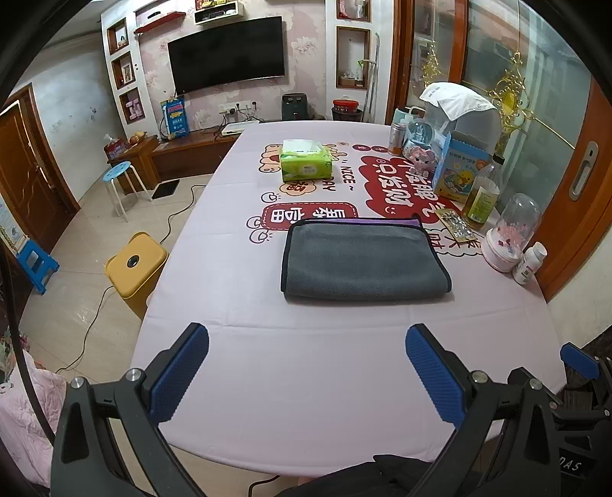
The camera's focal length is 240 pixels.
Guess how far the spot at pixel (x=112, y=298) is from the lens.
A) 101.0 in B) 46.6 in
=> B
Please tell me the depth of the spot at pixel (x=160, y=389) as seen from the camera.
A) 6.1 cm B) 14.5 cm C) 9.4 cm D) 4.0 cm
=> A
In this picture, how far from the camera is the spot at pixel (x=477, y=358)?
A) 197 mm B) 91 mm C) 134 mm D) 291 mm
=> D
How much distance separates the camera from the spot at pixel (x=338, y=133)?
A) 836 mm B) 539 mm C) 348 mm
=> A
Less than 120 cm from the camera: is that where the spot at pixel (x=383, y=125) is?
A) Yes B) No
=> A
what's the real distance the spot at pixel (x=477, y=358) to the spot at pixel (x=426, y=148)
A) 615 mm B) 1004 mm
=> A
